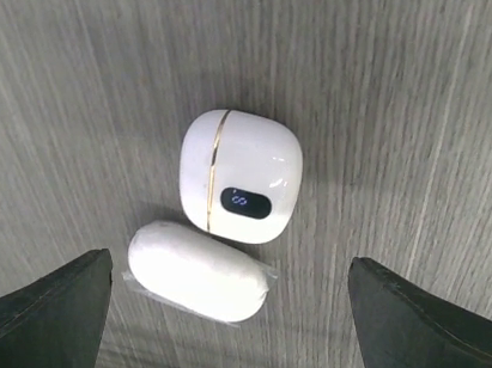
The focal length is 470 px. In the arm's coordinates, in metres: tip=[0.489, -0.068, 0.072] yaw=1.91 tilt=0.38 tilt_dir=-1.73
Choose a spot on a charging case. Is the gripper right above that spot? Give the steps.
Charging case: pixel (240, 158)
Where the gripper would land: (257, 215)
Offset right in the picture ≈ -0.007 m
Offset up in the picture ≈ 0.022 m
Picture right, in the arm's axes = (cos(yaw), sin(yaw)) = (cos(1.91), sin(1.91)) = (-0.333, 0.943)
Picture up, in the arm's axes = (-sin(yaw), cos(yaw)) = (-0.943, -0.333)
Move = offset right × picture right + offset up × picture up = -0.007 × (-0.333, 0.943) + 0.022 × (-0.943, -0.333) = (-0.018, -0.014) m
Goal = tip + move = (0.489, -0.068) + (-0.018, -0.014) = (0.471, -0.082) m
Distance to move = √((-0.018)² + (-0.014)²) = 0.023 m
Lined up (within 0.02 m)? 0.023 ≥ 0.02, so no
